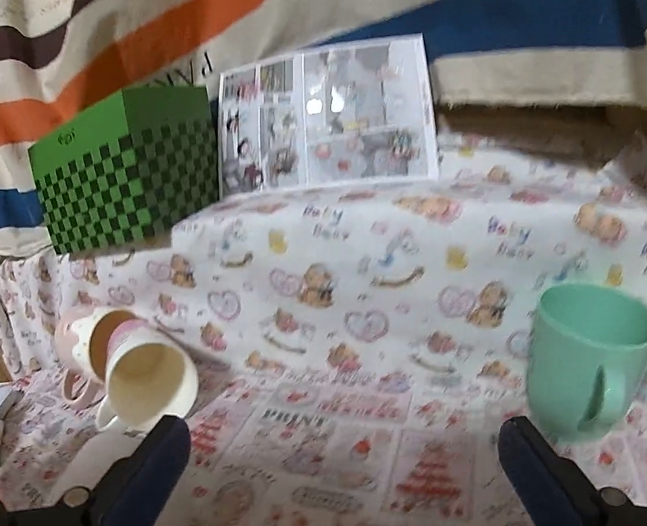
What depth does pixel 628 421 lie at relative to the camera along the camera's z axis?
0.187m

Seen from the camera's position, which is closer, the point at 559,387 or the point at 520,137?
the point at 559,387

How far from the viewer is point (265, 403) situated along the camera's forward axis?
0.942 ft

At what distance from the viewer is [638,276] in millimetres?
205

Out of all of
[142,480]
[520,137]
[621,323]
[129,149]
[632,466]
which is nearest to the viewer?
[142,480]

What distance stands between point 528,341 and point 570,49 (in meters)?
0.236

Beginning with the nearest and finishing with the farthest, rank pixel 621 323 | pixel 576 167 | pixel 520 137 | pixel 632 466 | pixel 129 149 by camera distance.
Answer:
pixel 632 466, pixel 621 323, pixel 129 149, pixel 576 167, pixel 520 137

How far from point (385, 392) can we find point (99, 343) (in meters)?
0.272

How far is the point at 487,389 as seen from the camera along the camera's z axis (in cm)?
26.1

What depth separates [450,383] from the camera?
0.278 metres

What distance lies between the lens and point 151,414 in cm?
26.9

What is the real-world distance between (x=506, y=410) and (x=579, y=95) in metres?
0.251

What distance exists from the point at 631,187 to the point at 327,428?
12.76 inches

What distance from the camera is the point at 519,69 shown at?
232 millimetres

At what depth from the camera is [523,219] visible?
0.222 metres

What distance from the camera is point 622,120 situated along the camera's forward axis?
0.936 feet

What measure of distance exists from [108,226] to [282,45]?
0.259 meters

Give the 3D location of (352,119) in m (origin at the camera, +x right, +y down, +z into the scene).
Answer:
(0.027, -0.143, 0.343)

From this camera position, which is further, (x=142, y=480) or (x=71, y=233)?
(x=71, y=233)

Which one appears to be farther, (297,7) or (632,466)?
(297,7)

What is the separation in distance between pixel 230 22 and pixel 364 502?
18.79 inches

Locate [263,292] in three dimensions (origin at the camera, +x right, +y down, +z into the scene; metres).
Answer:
(-0.051, 0.025, 0.306)

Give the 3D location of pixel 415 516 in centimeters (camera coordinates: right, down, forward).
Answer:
(5.1, 14.3, 16.7)
